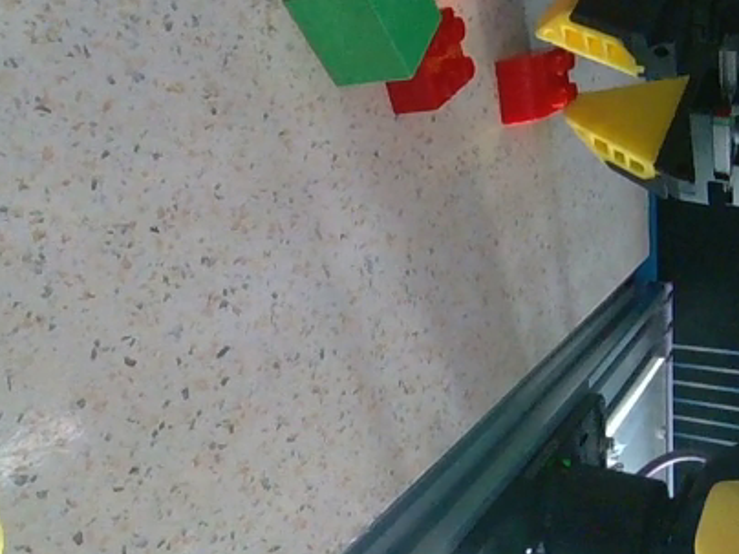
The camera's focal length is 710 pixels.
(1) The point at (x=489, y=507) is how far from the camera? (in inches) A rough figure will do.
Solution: around 15 inches
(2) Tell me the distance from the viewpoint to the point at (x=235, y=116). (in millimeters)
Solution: around 213 millimeters
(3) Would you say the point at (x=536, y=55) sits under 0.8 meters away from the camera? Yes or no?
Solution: yes
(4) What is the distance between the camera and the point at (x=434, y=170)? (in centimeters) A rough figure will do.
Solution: around 31 centimeters
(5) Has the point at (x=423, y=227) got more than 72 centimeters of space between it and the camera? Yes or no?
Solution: no
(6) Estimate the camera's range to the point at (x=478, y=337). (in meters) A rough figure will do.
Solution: around 0.36 meters
